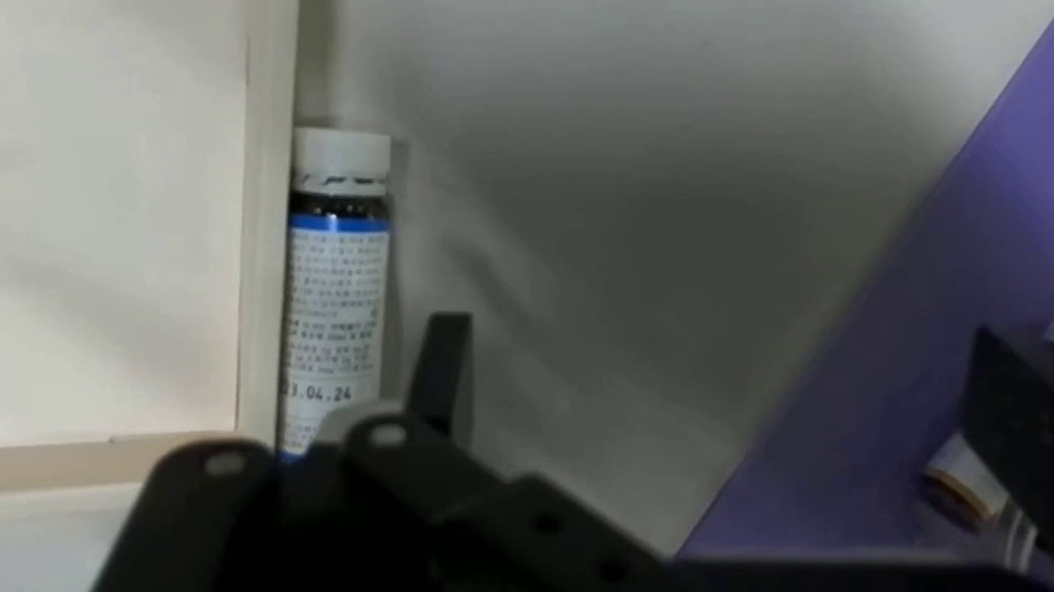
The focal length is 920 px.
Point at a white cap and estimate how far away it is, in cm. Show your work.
Location: (342, 160)
Endpoints: (293, 160), (389, 167)
Size in pixels = √((389 − 293)² + (167 − 160)²) = 96 px
Actual size ≈ 2.1 cm
Depth = focal length × actual size / size in pixels = 920 × 2.1 / 96 = 20.1 cm
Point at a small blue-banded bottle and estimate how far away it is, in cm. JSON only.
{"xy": [333, 307], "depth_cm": 20.6}
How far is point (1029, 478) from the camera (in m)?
0.139
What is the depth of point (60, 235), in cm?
19.9
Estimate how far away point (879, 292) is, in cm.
28.8
